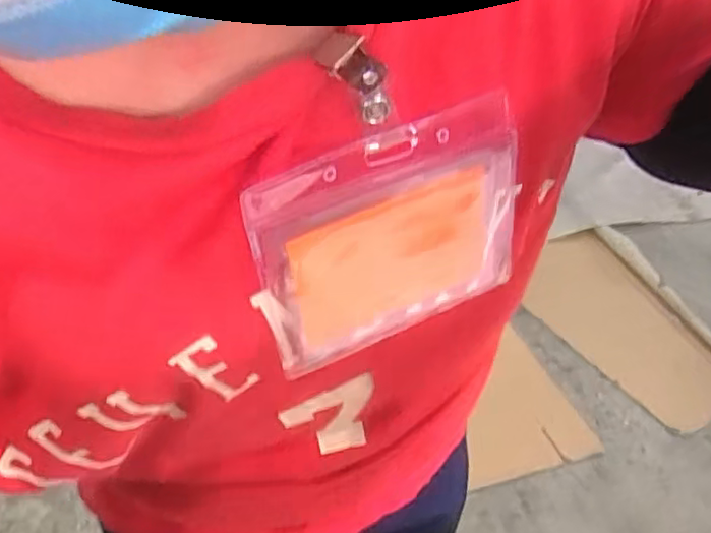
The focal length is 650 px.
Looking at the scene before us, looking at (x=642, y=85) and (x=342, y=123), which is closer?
(x=342, y=123)

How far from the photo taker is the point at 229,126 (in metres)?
0.193

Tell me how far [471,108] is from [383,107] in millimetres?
40

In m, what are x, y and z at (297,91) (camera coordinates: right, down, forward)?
(-0.017, -0.053, 0.194)

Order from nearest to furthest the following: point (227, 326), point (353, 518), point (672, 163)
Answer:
point (227, 326) < point (672, 163) < point (353, 518)

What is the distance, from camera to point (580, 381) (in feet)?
6.088

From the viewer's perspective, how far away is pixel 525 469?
159.2 centimetres

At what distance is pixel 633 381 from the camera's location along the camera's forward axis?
2.098 metres

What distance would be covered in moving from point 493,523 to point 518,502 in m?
0.085

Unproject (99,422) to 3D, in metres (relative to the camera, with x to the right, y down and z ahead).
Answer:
(-0.092, 0.056, 0.231)

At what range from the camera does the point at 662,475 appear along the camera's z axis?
1.624 m

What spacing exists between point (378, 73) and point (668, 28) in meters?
0.163

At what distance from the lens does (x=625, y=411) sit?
1752 mm

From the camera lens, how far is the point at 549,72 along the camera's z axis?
0.777ft

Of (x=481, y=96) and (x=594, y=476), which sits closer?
(x=481, y=96)

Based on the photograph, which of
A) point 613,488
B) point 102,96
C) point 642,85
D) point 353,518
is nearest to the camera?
point 102,96

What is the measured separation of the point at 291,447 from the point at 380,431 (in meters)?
0.047

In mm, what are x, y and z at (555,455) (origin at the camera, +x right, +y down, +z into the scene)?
(497, 469, 1623)

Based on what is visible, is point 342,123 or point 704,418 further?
point 704,418

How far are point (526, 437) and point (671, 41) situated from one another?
58.78 inches

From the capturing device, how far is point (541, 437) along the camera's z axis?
1658 millimetres

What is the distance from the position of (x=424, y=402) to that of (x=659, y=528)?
1435 millimetres

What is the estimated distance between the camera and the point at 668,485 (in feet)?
5.213
